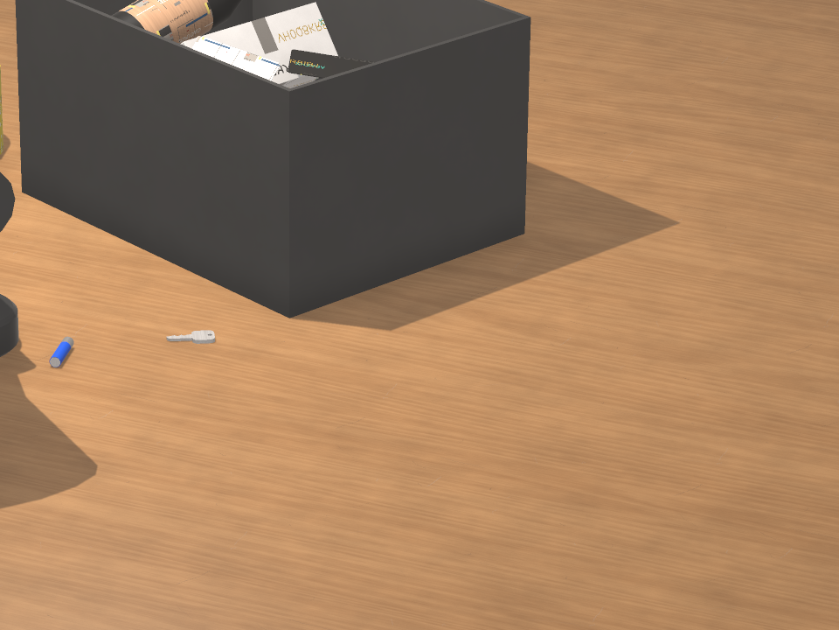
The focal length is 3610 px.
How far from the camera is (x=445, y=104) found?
3.335 metres

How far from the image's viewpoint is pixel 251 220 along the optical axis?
10.773 ft

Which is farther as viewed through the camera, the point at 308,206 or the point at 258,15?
the point at 258,15

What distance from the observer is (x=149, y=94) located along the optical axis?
10.976ft

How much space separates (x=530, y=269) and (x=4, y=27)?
2.817 feet

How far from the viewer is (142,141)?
11.072ft

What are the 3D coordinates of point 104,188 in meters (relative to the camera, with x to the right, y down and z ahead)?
(-0.300, -0.120, 3.441)

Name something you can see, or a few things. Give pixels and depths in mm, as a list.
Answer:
- key (195,337): 3232 mm

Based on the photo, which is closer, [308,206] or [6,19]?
[308,206]

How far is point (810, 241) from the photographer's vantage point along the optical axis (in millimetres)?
3460

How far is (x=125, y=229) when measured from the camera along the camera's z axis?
11.265 feet

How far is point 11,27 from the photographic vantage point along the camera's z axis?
13.059 ft

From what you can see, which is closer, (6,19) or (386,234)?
(386,234)

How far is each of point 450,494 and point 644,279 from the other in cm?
48.3

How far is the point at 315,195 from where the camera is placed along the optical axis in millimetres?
3254

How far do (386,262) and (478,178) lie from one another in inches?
5.05

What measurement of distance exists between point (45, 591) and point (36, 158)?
31.50 inches

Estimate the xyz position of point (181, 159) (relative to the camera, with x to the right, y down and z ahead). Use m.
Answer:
(-0.220, -0.143, 3.337)
